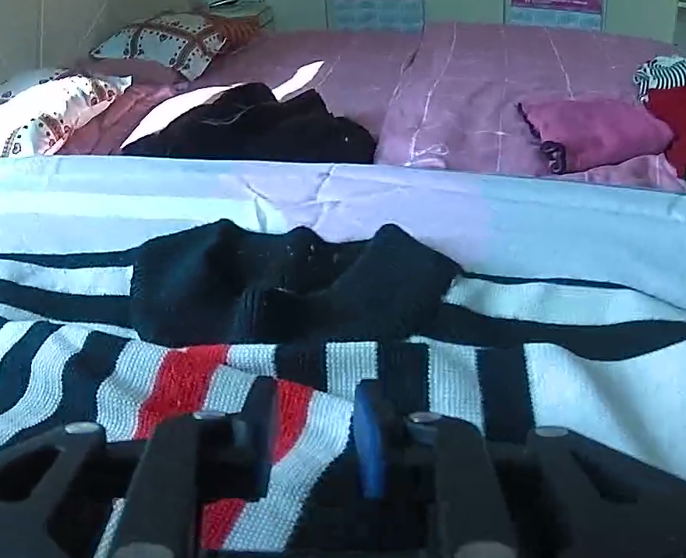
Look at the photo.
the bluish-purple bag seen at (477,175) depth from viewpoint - bluish-purple bag not visible
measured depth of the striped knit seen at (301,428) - 18.8 centimetres
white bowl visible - nope
